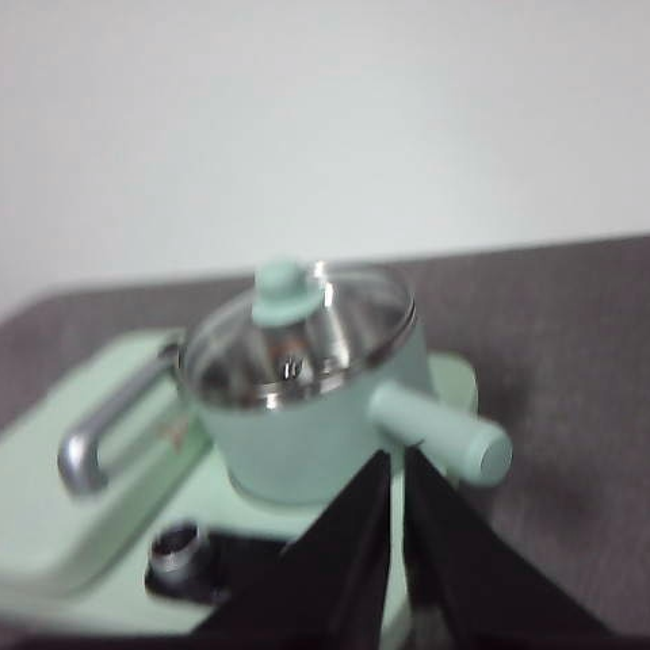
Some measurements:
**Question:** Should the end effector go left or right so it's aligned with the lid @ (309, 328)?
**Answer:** left

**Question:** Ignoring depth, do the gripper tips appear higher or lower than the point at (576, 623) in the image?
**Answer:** higher

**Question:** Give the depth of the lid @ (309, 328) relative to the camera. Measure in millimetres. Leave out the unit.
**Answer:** 368

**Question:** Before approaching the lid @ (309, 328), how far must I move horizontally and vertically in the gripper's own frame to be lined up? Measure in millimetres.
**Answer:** left: 52 / down: 64

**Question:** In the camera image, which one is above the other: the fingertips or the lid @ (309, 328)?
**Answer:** the lid @ (309, 328)

